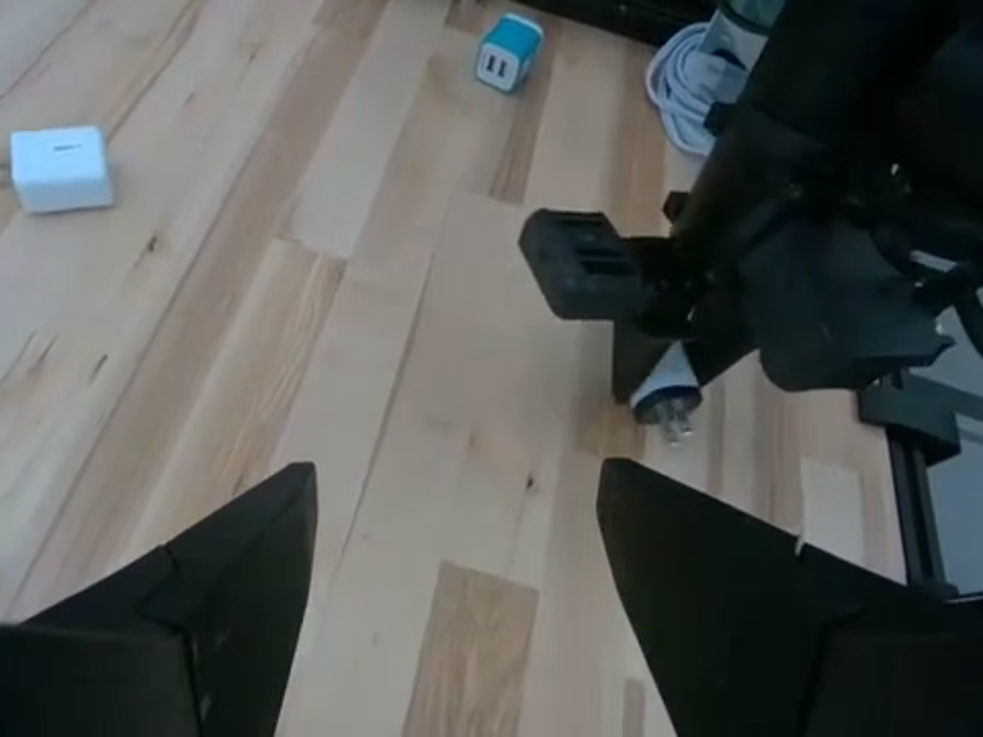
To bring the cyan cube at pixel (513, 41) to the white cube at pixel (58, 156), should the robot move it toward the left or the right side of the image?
left
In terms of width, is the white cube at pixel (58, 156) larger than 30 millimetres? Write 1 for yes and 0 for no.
1
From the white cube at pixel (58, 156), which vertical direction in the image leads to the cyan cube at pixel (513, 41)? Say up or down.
up
